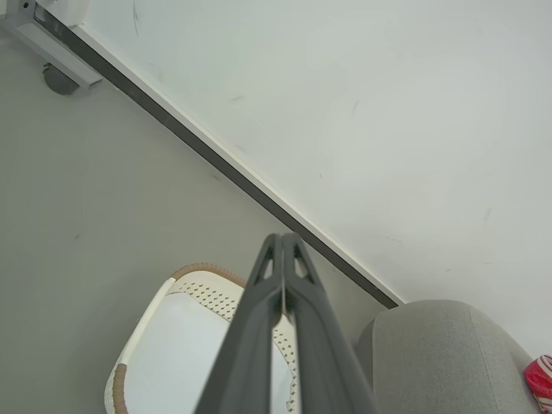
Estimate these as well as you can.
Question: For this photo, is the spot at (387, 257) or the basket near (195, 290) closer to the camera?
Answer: the basket near (195, 290)

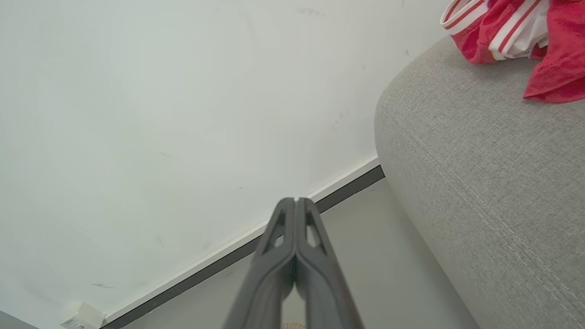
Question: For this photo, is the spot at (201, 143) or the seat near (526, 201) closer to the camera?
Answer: the seat near (526, 201)

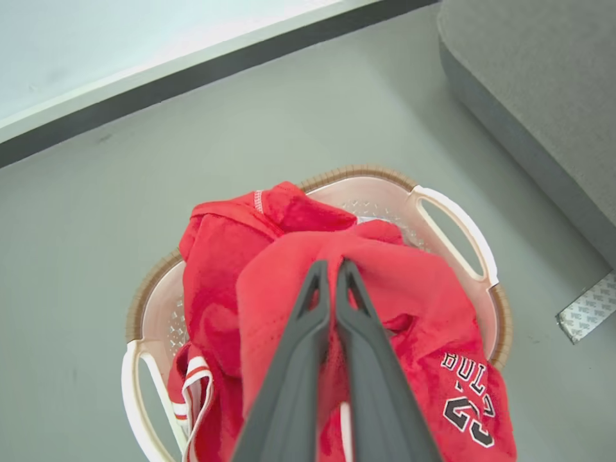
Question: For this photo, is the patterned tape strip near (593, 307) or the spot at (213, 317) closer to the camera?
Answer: the spot at (213, 317)

